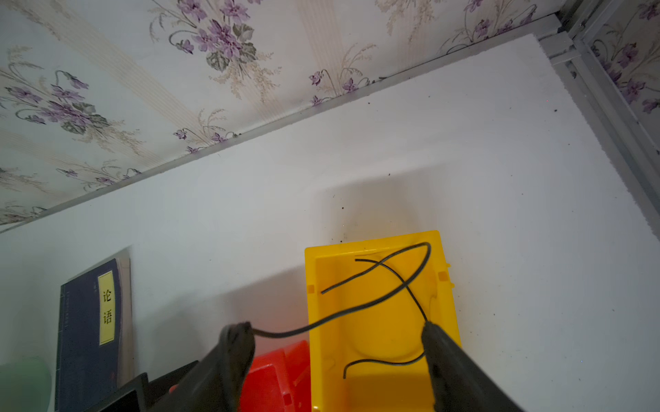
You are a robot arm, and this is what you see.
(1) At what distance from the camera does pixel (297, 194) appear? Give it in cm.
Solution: 31.8
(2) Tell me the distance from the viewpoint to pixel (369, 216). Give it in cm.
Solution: 28.8
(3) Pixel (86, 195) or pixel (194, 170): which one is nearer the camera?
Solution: pixel (194, 170)
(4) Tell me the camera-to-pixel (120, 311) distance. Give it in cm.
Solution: 32.6
